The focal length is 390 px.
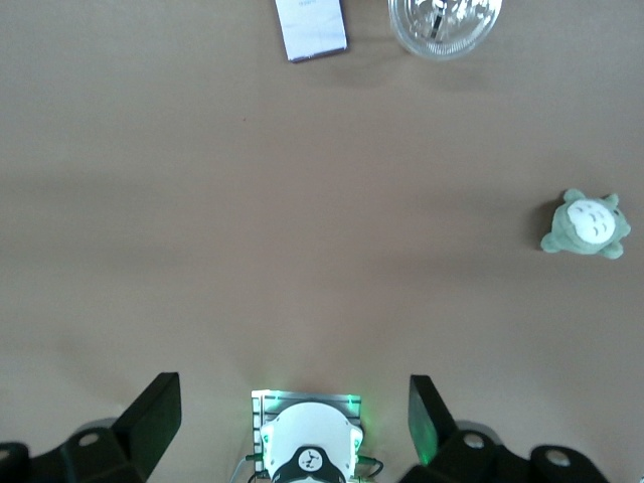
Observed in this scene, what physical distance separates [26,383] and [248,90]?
0.66m

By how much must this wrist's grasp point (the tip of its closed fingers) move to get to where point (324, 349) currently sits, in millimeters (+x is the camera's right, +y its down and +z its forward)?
(11, 121, 498)

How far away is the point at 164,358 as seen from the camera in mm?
674

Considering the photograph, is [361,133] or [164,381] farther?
[361,133]

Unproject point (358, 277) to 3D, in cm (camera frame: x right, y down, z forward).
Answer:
(5.3, 5.3, 60.8)

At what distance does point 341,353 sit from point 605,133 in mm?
506

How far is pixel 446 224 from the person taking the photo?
0.57 metres

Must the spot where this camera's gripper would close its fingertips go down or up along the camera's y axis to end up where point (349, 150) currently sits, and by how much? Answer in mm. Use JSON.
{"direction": "up", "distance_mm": 187}

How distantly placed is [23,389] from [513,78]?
94.6 cm

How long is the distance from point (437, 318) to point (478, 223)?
169mm

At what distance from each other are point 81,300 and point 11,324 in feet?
0.45

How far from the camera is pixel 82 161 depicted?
21.53 inches

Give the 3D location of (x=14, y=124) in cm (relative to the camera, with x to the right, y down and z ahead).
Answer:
(-42.5, -16.3, 52.9)

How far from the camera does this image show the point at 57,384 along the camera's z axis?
698 mm

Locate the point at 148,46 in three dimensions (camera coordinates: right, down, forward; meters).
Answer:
(-0.224, -0.249, 0.490)

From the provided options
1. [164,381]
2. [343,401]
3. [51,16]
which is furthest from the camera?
[343,401]

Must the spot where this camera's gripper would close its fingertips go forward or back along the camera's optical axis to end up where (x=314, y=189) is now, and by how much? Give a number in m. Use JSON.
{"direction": "forward", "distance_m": 0.393}

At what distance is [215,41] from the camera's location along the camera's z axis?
0.49 meters

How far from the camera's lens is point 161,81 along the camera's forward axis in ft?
1.66

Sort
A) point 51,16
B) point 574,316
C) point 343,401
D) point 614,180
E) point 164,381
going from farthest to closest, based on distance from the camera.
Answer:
1. point 343,401
2. point 574,316
3. point 614,180
4. point 51,16
5. point 164,381

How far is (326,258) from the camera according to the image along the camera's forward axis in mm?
596

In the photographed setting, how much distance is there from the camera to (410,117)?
51.7cm

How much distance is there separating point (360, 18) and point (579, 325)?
0.58 m

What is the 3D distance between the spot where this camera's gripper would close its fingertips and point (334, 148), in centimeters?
41.7

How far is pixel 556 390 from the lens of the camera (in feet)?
2.25

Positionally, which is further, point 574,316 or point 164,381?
point 574,316

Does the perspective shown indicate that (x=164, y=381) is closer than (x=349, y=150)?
Yes
